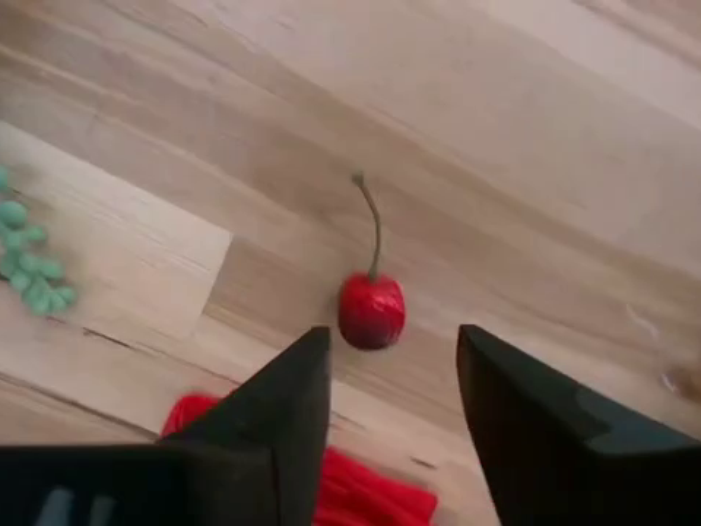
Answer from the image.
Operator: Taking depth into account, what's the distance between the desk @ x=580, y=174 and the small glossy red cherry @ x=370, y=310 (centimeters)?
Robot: Close to 7.2 cm.
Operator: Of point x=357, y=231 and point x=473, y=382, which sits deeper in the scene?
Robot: Point x=357, y=231 is more distant.
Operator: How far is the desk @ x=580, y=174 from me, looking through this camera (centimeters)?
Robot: Roughly 13.5 cm from the viewpoint.
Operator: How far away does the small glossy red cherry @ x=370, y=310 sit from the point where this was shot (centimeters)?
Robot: Around 13.6 cm.
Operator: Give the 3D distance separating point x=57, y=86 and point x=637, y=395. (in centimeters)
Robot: About 20.8 cm.
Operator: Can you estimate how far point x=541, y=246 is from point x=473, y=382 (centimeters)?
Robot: Somewhere around 6.7 cm.
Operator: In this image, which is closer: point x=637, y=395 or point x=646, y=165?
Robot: Going with point x=646, y=165.
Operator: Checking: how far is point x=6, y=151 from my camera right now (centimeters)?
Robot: Looks like 14.9 cm.
